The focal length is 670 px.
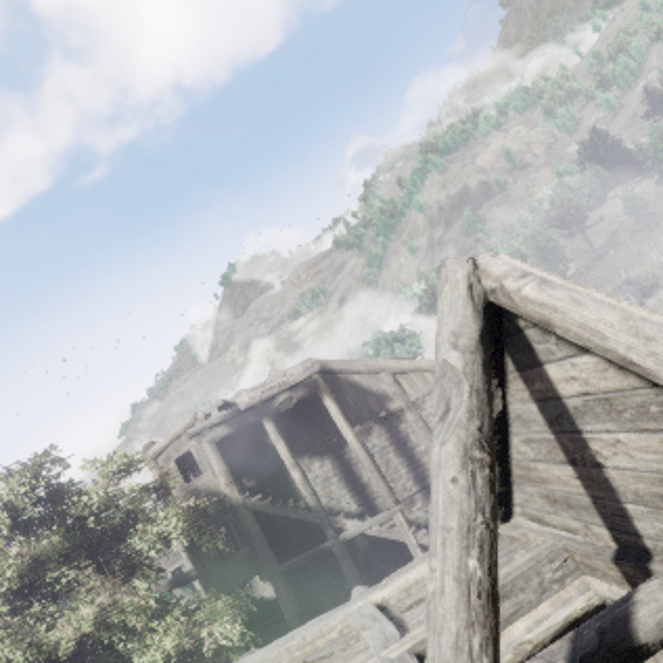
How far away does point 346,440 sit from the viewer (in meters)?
26.1

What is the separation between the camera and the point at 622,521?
6898 mm

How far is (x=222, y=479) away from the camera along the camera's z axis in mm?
23325

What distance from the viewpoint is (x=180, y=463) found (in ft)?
90.1

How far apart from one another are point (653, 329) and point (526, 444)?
3.49m

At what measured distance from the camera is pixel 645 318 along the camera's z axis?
492cm

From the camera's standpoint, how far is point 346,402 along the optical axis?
26.3m

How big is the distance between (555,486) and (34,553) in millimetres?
12616

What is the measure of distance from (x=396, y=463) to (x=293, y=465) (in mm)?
4461

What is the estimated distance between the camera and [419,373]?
26.7m

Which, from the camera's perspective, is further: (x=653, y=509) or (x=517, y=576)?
(x=517, y=576)

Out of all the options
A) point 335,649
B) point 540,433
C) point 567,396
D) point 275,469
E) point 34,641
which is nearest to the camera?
point 567,396

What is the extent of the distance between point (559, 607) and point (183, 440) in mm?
17423

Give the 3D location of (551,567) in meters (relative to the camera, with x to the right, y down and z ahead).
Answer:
(2.42, 2.71, 8.27)

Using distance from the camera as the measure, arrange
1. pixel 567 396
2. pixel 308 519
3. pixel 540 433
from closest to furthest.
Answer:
pixel 567 396
pixel 540 433
pixel 308 519

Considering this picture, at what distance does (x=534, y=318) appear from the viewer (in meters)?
5.72

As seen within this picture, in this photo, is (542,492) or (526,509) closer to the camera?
(542,492)

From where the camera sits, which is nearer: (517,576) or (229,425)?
(517,576)

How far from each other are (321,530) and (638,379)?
21529mm

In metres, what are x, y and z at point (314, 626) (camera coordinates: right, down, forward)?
(-0.34, 4.40, 10.19)

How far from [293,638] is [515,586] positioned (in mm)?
3667

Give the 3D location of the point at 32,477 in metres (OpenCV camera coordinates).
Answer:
(-8.58, 4.20, 18.06)

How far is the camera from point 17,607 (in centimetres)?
1734
